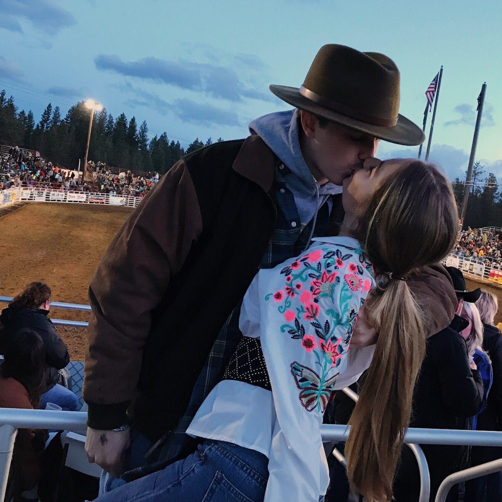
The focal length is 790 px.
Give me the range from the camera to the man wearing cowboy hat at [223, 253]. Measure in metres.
The man wearing cowboy hat at [223, 253] sits about 1.780 m away.

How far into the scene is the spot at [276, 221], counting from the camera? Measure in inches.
That's 72.0 in.

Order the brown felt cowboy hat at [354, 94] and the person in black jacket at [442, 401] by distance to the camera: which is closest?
The brown felt cowboy hat is closest.

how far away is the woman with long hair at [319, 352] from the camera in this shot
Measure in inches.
Roughly 61.1 in from the viewpoint.

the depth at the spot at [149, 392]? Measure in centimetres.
Maybe 174.5 cm.

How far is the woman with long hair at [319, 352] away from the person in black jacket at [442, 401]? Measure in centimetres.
Around 156.2 cm, point to point.

